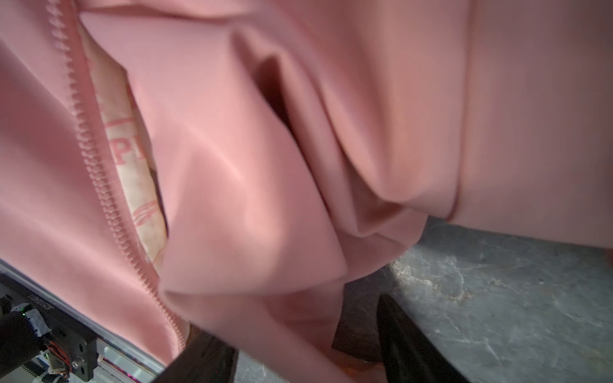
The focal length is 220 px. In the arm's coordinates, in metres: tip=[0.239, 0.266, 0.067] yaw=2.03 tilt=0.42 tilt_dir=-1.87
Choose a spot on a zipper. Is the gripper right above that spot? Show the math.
Zipper: at (96, 154)
Where the gripper would land: (333, 248)
Error right in the image ≈ -0.091 m
Error up in the image ≈ 0.063 m
Image right, in the arm's axes = (cos(yaw), sin(yaw)) = (cos(2.03), sin(2.03)) = (-0.443, 0.896)
Image up, in the arm's axes = (-sin(yaw), cos(yaw)) = (-0.896, -0.443)
Move = error right × image right + error up × image up = -0.091 × (-0.443, 0.896) + 0.063 × (-0.896, -0.443) = (-0.016, -0.109) m
Target = tip + move = (0.239, 0.266) + (-0.016, -0.109) = (0.223, 0.157) m
Distance to move = √((-0.016)² + (-0.109)²) = 0.110 m
Lined up (within 0.02 m)? 0.110 ≥ 0.02, so no
